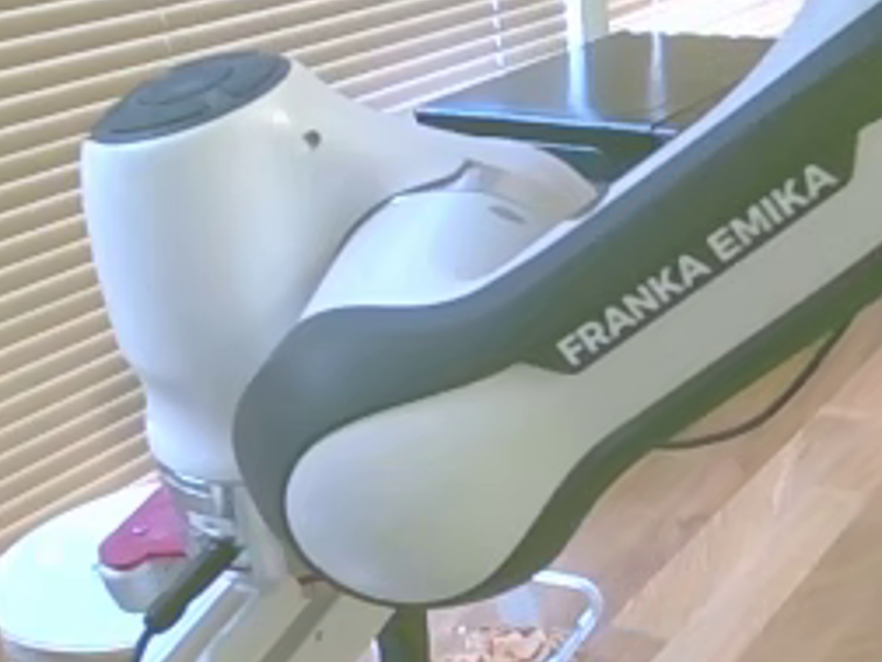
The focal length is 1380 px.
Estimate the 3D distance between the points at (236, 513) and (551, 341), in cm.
19.2
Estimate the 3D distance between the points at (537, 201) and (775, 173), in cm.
13.2
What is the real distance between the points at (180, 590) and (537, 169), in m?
0.20
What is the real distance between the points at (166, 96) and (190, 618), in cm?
18.2
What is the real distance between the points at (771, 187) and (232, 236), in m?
0.19
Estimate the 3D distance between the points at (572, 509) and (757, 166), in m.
0.11
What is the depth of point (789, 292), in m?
0.35
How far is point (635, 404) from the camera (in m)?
0.36
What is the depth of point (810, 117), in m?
0.32
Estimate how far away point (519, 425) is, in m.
0.36
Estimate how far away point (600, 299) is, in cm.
34.6
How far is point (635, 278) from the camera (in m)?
0.34
